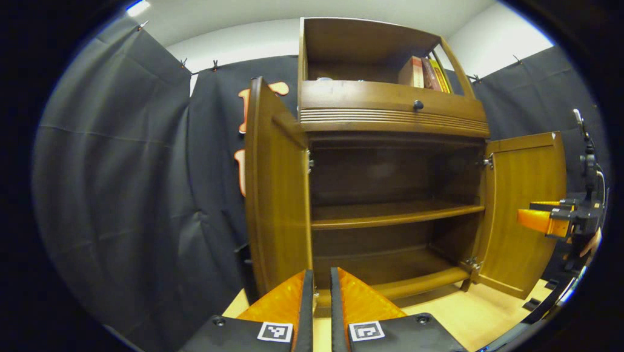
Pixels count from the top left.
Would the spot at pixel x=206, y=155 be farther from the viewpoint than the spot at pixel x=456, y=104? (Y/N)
Y
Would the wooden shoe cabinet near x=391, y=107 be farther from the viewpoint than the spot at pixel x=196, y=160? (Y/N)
N
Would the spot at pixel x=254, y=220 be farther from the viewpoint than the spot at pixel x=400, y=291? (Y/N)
N
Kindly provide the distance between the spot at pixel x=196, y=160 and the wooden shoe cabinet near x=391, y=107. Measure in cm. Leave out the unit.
96
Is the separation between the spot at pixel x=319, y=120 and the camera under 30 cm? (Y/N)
N
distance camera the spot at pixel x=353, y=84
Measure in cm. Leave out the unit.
42
